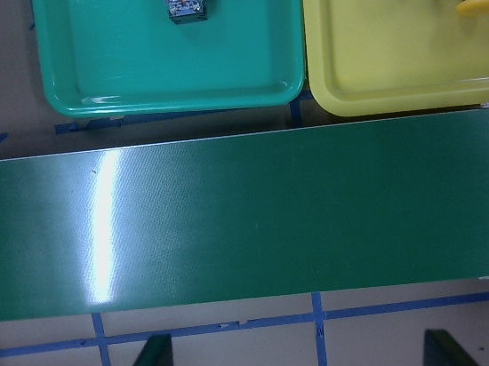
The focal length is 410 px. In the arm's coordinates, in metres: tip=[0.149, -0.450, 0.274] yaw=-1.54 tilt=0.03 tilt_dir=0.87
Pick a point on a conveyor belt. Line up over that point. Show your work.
Conveyor belt: at (263, 218)
Where the gripper would land: (284, 235)
Error right in the picture ≈ -0.018 m
Error up in the picture ≈ 0.017 m
Picture right, in the arm's axes = (cos(yaw), sin(yaw)) = (cos(-1.54), sin(-1.54)) = (0.031, -1.000)
Picture up, in the arm's axes = (-sin(yaw), cos(yaw)) = (1.000, 0.031)
Move = error right × picture right + error up × picture up = -0.018 × (0.031, -1.000) + 0.017 × (1.000, 0.031) = (0.016, 0.019) m
Target = tip + move = (0.149, -0.450) + (0.016, 0.019) = (0.165, -0.431) m
Distance to move = √(0.016² + 0.019²) = 0.025 m
Lined up before moving (within 0.02 m)? 0.025 ≥ 0.02, so no
